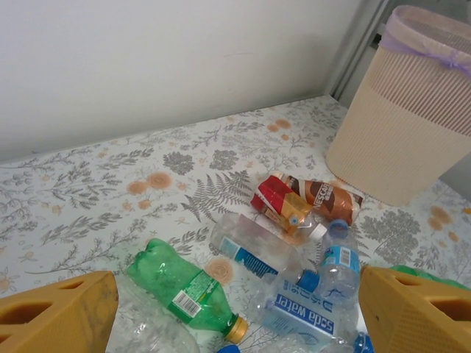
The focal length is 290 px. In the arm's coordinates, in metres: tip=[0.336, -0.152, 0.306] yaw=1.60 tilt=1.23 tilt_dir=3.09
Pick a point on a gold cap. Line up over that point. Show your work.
Gold cap: at (239, 329)
Going straight down, the gripper lands: below the picture
Gap right in the picture ~ 0.060 m
Gap up in the picture ~ 0.068 m
Picture right, in the arm's axes = (cos(yaw), sin(yaw)) = (cos(1.60), sin(1.60)) = (-0.029, 1.000)
Picture up, in the arm's axes = (-sin(yaw), cos(yaw)) = (-1.000, -0.029)
Move = gap right * picture right + gap up * picture up = 0.060 * (-0.029, 1.000) + 0.068 * (-1.000, -0.029) = (-0.070, 0.058) m
New position = tip + move = (0.336, -0.152) + (-0.070, 0.058) = (0.266, -0.094) m
Distance to move = sqrt((-0.070)**2 + 0.058**2) = 0.091 m
Lined up already (within 0.02 m)? 0.091 >= 0.02, so no
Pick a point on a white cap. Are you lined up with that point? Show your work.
White cap: at (319, 231)
Going straight down, the gripper lands: below the picture
Gap right in the picture ~ 0.192 m
Gap up in the picture ~ 0.218 m
Picture right, in the arm's axes = (cos(yaw), sin(yaw)) = (cos(1.60), sin(1.60)) = (-0.029, 1.000)
Picture up, in the arm's axes = (-sin(yaw), cos(yaw)) = (-1.000, -0.029)
Move = gap right * picture right + gap up * picture up = 0.192 * (-0.029, 1.000) + 0.218 * (-1.000, -0.029) = (-0.224, 0.186) m
New position = tip + move = (0.336, -0.152) + (-0.224, 0.186) = (0.112, 0.034) m
Distance to move = sqrt((-0.224)**2 + 0.186**2) = 0.291 m
Lined up (within 0.02 m)? 0.291 >= 0.02, so no
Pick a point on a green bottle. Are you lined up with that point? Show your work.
Green bottle: at (187, 290)
Going straight down, the gripper lands: below the picture
Gap right in the picture ~ -0.007 m
Gap up in the picture ~ 0.097 m
Picture right, in the arm's axes = (cos(yaw), sin(yaw)) = (cos(1.60), sin(1.60)) = (-0.029, 1.000)
Picture up, in the arm's axes = (-sin(yaw), cos(yaw)) = (-1.000, -0.029)
Move = gap right * picture right + gap up * picture up = -0.007 * (-0.029, 1.000) + 0.097 * (-1.000, -0.029) = (-0.097, -0.010) m
New position = tip + move = (0.336, -0.152) + (-0.097, -0.010) = (0.239, -0.162) m
Distance to move = sqrt((-0.097)**2 + (-0.010)**2) = 0.098 m
Lined up (within 0.02 m)? 0.098 >= 0.02, so no
